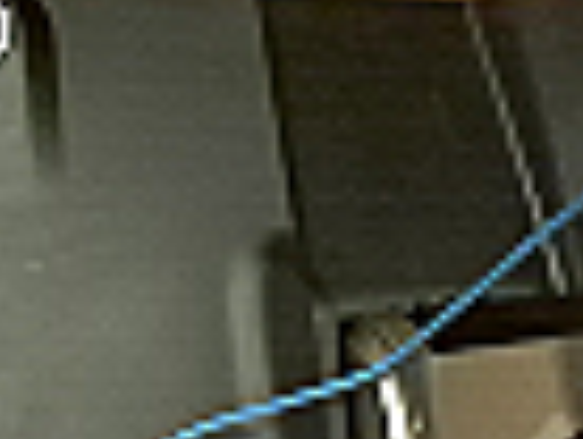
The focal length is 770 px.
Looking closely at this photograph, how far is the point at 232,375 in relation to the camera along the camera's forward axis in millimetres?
404

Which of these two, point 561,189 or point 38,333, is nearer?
point 38,333

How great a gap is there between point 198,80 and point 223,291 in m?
0.127

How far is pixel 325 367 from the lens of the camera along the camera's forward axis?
40.7 cm

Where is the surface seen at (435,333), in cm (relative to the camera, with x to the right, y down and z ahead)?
(6.7, 5.3, 35.0)

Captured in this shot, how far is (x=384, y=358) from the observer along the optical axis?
0.367m

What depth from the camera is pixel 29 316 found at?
400 mm

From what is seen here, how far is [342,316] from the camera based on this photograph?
45.3 centimetres

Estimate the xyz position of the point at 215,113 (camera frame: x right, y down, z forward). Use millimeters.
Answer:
(-43, -61, 451)

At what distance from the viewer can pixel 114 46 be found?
0.451m

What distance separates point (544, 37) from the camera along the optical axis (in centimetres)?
53.6

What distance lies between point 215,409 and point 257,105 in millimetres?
177

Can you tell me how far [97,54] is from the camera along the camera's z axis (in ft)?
1.465

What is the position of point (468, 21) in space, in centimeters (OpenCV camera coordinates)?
(13.3, -14.8, 57.0)

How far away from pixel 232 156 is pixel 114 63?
0.085 m

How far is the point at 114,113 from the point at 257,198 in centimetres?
9.2

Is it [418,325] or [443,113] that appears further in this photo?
[443,113]

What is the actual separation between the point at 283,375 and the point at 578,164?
0.257 meters

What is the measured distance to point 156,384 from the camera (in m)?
0.399

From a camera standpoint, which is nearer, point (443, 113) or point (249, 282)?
point (249, 282)

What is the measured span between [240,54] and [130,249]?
0.445ft
